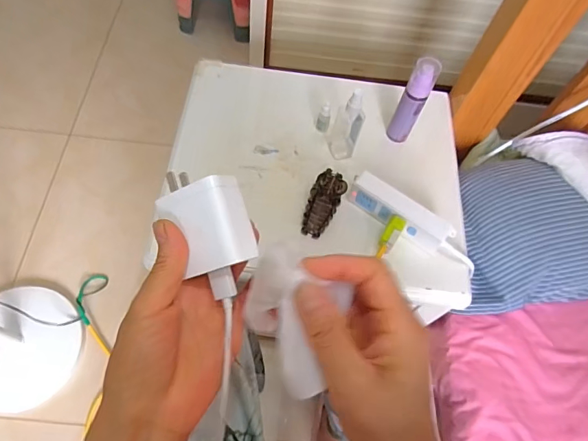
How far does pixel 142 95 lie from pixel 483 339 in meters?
1.17

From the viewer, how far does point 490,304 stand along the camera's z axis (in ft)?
2.25

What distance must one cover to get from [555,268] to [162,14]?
1.42m

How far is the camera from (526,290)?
687mm

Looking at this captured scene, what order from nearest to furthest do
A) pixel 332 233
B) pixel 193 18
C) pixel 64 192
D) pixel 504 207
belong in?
pixel 332 233, pixel 504 207, pixel 64 192, pixel 193 18

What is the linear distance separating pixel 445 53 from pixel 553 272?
66.7cm

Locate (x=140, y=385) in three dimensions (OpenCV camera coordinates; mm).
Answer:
(-86, 92, 228)

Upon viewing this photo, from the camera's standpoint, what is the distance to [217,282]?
27.0 cm

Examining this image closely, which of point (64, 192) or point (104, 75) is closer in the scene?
point (64, 192)

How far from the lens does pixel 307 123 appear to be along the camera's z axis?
734mm

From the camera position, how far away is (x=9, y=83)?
4.074 ft

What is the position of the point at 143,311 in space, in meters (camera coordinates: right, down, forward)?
(-0.087, 0.053, 0.237)

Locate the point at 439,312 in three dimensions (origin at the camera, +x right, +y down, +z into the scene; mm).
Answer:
(238, 153, 700)

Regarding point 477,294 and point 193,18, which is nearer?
point 477,294

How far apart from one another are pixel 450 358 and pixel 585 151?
0.41m

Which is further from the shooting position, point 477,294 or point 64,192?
point 64,192

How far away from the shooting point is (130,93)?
52.01 inches

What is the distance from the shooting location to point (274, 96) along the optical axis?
75.5 cm

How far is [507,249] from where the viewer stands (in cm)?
69.9

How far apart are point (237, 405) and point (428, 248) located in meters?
0.34

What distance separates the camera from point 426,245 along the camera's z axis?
0.62 metres

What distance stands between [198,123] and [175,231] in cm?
47.7

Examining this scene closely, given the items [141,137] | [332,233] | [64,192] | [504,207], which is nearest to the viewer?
[332,233]
